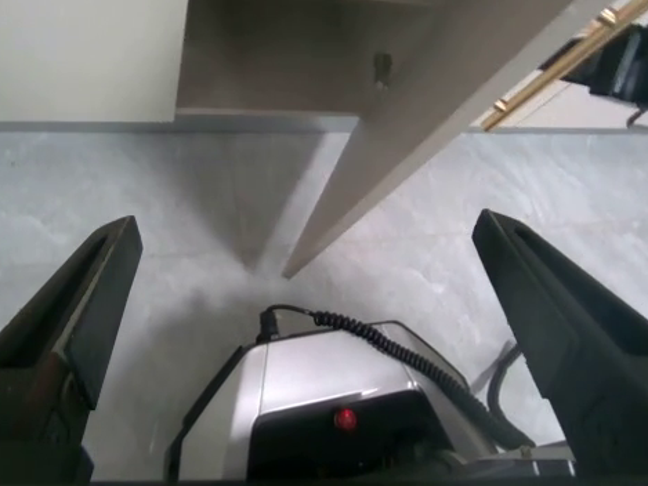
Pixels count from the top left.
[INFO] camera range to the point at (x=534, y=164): 131.3 cm.
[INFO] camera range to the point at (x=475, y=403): 69.2 cm.
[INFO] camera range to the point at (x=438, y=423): 66.0 cm.
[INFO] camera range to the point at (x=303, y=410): 58.9 cm.
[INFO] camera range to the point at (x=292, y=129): 101.7 cm.
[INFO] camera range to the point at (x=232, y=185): 93.6 cm.
